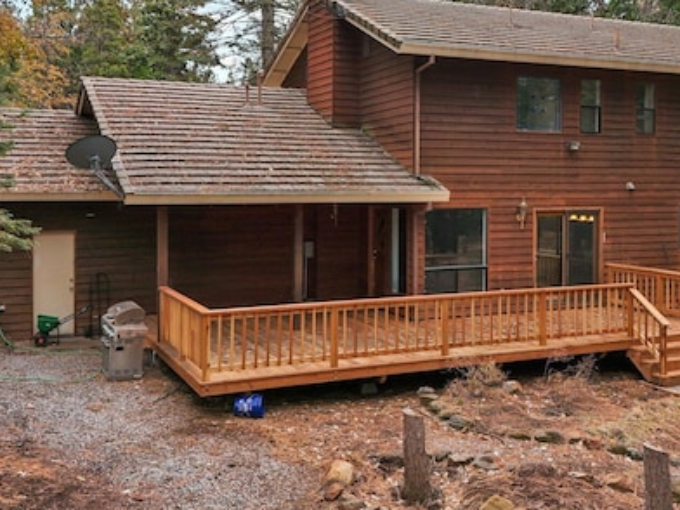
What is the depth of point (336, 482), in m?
6.359
